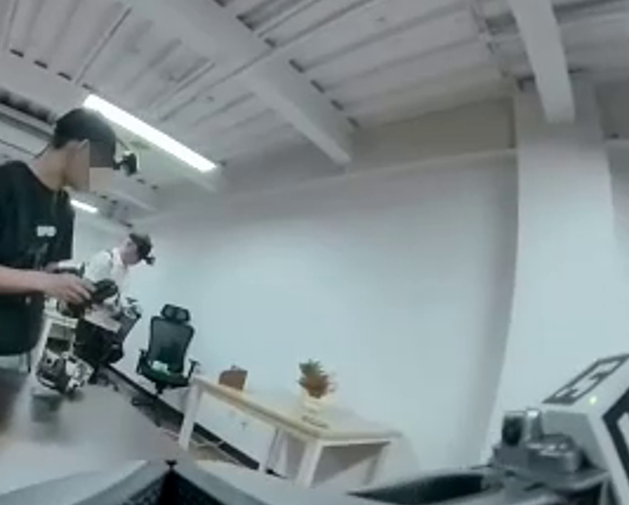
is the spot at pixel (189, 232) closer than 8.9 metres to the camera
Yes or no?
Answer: Yes
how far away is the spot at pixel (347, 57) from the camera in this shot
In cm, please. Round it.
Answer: 240 centimetres
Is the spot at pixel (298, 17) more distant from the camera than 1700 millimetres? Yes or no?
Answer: Yes
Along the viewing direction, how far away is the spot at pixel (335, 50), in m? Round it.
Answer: 2.35 metres
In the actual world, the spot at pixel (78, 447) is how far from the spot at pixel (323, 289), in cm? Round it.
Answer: 251 centimetres
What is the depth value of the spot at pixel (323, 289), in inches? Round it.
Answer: 116 inches
